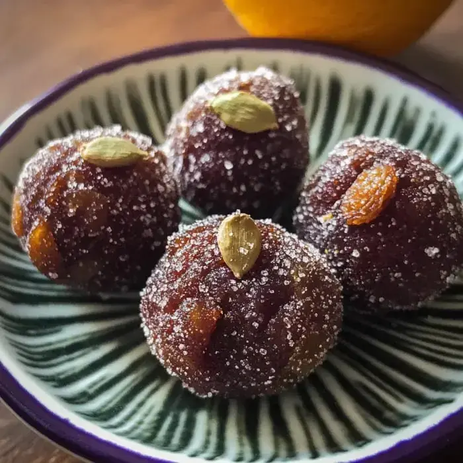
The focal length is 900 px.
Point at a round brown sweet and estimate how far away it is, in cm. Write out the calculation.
Position in the image: (240, 313)
Endpoints: (141, 311), (341, 315)
Apparent size = √((341 - 141)² + (315 - 311)²) = 200 px
Real size ≈ 3.6 cm
Depth = focal length · real size / apparent size = 900 · 3.6 / 200 = 16.2 cm
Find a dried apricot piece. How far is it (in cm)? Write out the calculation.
Position in the image: (369, 194)
Endpoints: (346, 222), (392, 167)
Apparent size = √((392 - 346)² + (222 - 167)²) = 72 px
Real size ≈ 1.4 cm
Depth = focal length · real size / apparent size = 900 · 1.4 / 72 = 17.5 cm
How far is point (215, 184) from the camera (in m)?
0.190
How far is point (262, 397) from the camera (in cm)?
17.2
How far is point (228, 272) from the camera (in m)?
0.164
